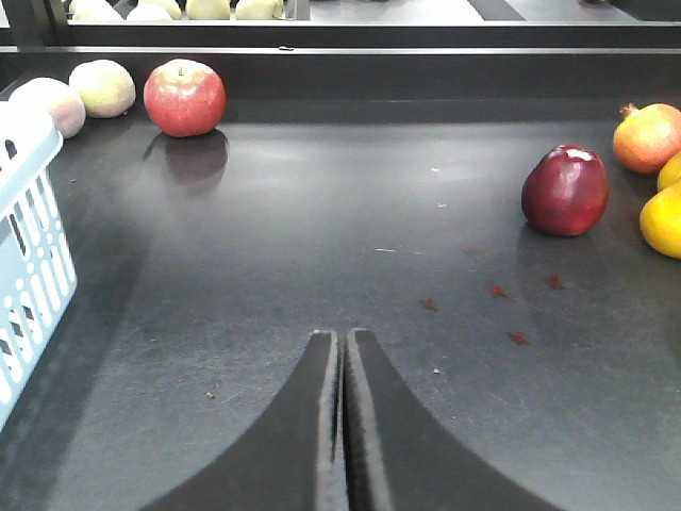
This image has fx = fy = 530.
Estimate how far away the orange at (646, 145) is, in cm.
59.1
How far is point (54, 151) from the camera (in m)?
0.372
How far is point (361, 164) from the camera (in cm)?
65.7
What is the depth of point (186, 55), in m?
0.760
